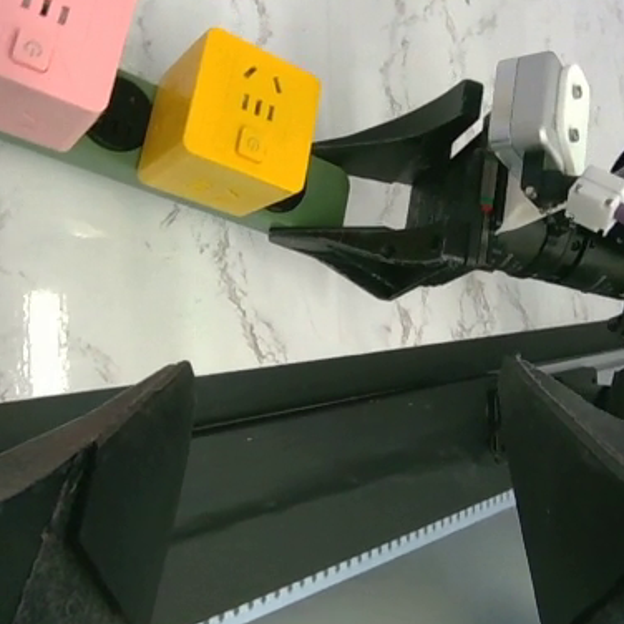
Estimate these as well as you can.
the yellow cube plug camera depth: 28 cm
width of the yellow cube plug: 8 cm
